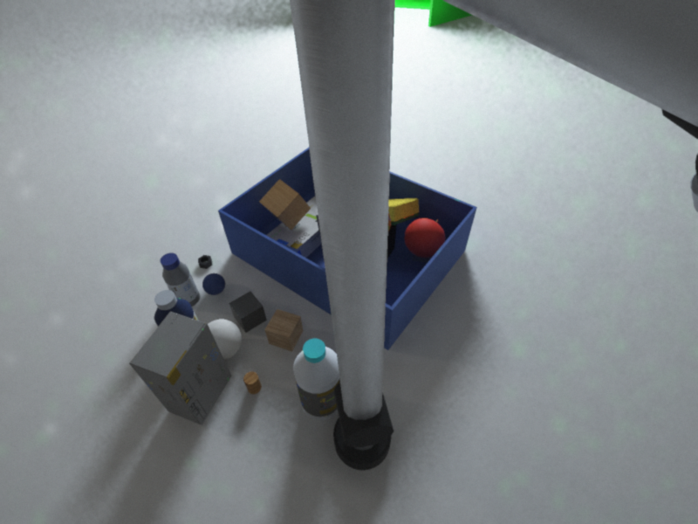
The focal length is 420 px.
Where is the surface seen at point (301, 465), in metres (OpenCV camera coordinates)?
(-0.069, 0.295, 0.610)

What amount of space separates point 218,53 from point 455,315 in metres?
1.417

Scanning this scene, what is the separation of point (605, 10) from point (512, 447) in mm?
596

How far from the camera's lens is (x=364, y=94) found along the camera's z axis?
207 mm

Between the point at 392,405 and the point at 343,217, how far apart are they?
1.584ft

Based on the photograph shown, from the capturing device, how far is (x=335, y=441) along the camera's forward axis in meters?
0.600

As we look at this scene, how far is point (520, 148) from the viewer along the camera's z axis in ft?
3.777

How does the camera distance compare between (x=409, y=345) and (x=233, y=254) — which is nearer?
(x=409, y=345)

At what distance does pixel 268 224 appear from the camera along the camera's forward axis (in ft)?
3.121

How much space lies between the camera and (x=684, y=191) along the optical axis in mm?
1014

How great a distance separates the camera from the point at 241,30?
1782mm

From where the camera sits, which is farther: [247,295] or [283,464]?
[247,295]

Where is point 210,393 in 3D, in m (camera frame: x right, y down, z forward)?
(-0.215, 0.204, 0.651)

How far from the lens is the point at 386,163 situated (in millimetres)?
250

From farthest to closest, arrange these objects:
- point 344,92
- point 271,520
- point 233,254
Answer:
point 233,254, point 271,520, point 344,92

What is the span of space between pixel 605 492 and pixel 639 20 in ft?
2.033

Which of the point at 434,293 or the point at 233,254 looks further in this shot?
the point at 233,254

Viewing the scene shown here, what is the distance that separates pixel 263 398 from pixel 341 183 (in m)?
0.526

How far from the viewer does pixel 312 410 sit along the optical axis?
629 millimetres

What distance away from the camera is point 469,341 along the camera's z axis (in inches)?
29.32

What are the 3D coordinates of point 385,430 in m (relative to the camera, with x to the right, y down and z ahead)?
(0.045, 0.208, 0.520)

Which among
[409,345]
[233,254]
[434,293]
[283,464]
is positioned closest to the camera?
[283,464]

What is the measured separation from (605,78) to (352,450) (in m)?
0.530
